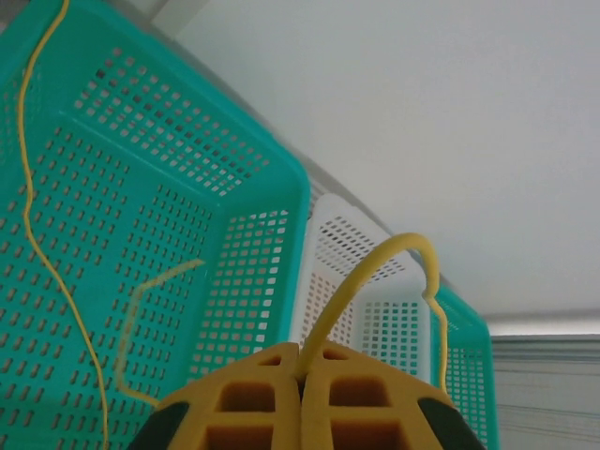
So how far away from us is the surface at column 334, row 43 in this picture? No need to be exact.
I'd estimate 0.33 metres.
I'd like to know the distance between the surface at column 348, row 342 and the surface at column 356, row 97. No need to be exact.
Looks like 0.35 metres.
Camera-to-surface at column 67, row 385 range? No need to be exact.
Approximately 0.27 metres.
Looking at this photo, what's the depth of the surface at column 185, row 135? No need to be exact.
Maybe 0.34 metres.
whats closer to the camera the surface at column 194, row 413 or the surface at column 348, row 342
That's the surface at column 194, row 413.
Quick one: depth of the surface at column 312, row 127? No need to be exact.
0.43 metres.
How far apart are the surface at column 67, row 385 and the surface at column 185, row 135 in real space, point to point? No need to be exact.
Roughly 0.23 metres.
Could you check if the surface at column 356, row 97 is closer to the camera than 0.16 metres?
No
